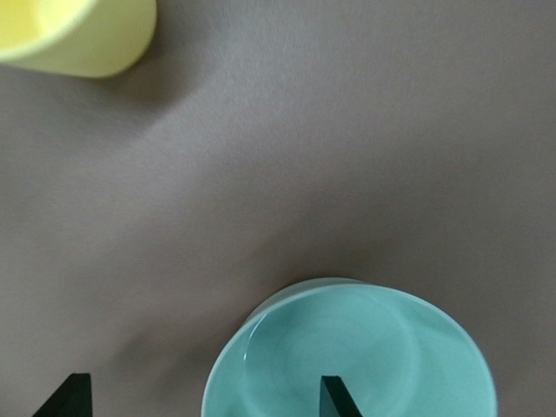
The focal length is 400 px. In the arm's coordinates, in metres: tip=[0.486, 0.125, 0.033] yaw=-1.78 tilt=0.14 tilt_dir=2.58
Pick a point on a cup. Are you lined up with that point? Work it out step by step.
Cup: pixel (417, 377)
Spot straight below the gripper: (216, 333)
Error right in the picture ≈ 0.101 m
Error up in the picture ≈ -0.019 m
Picture right, in the arm's axes = (cos(yaw), sin(yaw)) = (cos(-1.78), sin(-1.78)) = (-0.208, -0.978)
Picture up, in the arm's axes = (-sin(yaw), cos(yaw)) = (0.978, -0.208)
Move = error right × picture right + error up × picture up = 0.101 × (-0.208, -0.978) + (-0.019) × (0.978, -0.208) = (-0.040, -0.095) m
Goal = tip + move = (0.486, 0.125) + (-0.040, -0.095) = (0.446, 0.030) m
Length of the move = √((-0.040)² + (-0.095)²) = 0.103 m
Lined up (within 0.02 m)? 0.103 ≥ 0.02, so no
